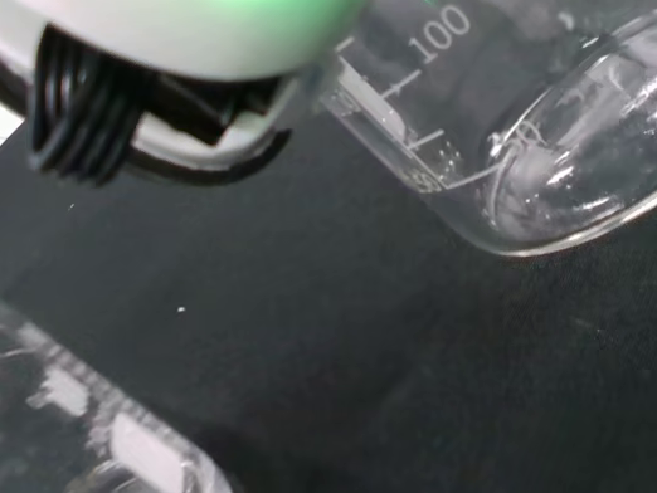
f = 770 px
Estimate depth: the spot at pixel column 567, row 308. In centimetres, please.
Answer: 16.3
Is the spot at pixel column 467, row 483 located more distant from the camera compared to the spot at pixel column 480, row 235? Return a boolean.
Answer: false
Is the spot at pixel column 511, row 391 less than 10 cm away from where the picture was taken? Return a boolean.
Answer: false
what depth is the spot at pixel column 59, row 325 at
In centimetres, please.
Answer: 29.8
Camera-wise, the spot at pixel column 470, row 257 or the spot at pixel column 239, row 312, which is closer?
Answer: spot at pixel column 470, row 257
